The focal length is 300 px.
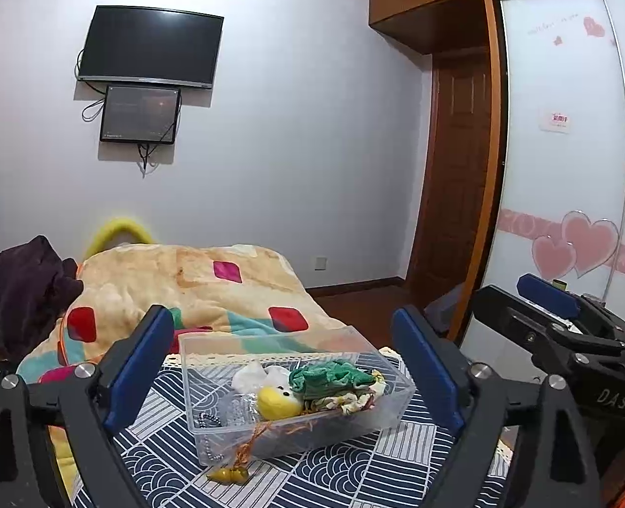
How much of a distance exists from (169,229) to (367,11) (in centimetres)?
202.6

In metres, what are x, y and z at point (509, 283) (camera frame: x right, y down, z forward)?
(0.905, 0.154, 1.161)

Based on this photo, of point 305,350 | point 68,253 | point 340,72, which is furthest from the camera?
point 340,72

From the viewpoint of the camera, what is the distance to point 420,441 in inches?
12.31

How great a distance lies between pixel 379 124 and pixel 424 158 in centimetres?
52.0

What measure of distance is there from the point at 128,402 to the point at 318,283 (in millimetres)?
2055

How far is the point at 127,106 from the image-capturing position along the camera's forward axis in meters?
1.091

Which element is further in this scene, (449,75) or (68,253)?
(449,75)

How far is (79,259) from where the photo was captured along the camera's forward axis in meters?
1.236

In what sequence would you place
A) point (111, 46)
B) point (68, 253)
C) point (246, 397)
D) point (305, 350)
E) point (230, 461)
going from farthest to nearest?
point (68, 253), point (111, 46), point (305, 350), point (246, 397), point (230, 461)

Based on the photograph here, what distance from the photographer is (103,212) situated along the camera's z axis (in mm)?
1247

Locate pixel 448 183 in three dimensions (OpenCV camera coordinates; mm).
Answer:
(1035, -506, 2054)

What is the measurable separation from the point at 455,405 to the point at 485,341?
1489mm

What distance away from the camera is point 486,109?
65.98 inches

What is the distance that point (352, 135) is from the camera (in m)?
1.884

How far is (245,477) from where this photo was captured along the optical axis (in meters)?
0.229

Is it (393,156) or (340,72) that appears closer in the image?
(340,72)

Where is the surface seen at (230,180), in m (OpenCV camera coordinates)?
(-0.443, -0.400, 1.563)

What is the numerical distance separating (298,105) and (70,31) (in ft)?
4.621

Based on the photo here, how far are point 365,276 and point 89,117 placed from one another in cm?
214.8

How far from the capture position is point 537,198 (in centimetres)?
101.5

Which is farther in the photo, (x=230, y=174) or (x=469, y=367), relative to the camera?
(x=230, y=174)

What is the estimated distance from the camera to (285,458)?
273mm
